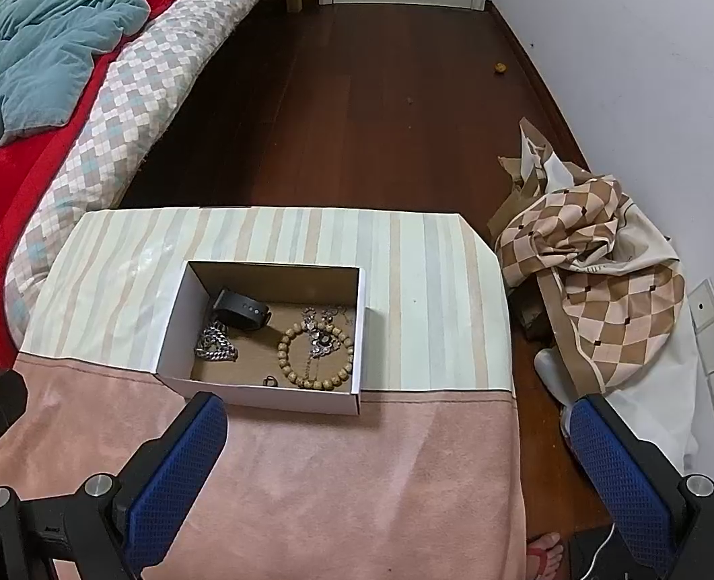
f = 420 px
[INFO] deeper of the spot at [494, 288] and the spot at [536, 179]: spot at [536, 179]
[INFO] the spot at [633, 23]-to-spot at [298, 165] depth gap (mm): 479
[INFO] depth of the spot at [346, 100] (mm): 1352
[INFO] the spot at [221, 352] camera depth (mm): 397
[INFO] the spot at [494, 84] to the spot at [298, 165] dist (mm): 874
